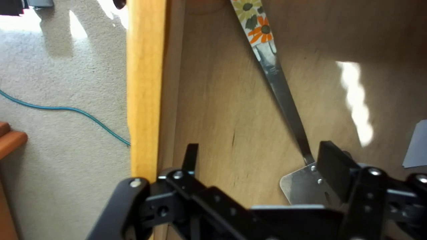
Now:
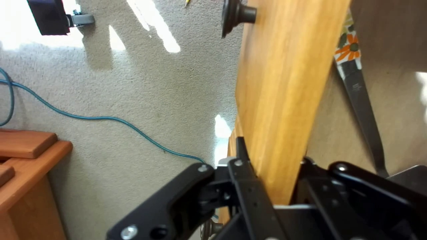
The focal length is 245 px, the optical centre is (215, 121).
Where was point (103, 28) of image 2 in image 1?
[63, 13]
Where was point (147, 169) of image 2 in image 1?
[109, 163]
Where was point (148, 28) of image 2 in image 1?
[112, 17]
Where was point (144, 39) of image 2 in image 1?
[108, 27]
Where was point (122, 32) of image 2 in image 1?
[84, 19]
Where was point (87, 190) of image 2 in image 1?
[43, 185]
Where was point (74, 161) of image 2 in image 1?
[29, 154]
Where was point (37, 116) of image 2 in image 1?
out of view
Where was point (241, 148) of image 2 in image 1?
on the gripper
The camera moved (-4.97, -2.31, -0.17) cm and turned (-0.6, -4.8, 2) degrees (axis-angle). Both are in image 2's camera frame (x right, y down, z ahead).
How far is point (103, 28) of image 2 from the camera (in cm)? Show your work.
Same point in image 1: (63, 13)
Lens distortion: small
With the camera's turn undone = (63, 13) rotated by (0.6, 4.8, -2) degrees = (86, 20)
Shift in x = 86 − 103 = -17 px
Pixels from centre = 86 − 215 = -129 px
Depth = (focal length × move right − pixels from centre × move ahead) ÷ shift = (245 × (-4.97) − (-129) × (-0.17)) ÷ (-17) = (-1217.65 − 21.93) ÷ (-17) = -1239.58 ÷ (-17) = 72.9 cm
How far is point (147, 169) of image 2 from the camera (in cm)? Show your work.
Same point in image 1: (109, 163)
Lens distortion: small
With the camera's turn undone = (109, 163) rotated by (0.6, 4.8, -2) degrees = (134, 162)
Shift in x = 134 − 147 = -13 px
Pixels from centre = 134 − 215 = -81 px
Depth = (focal length × move right − pixels from centre × move ahead) ÷ shift = (245 × (-4.97) − (-81) × (-0.17)) ÷ (-13) = (-1217.65 − 13.77) ÷ (-13) = -1231.42 ÷ (-13) = 94.7 cm
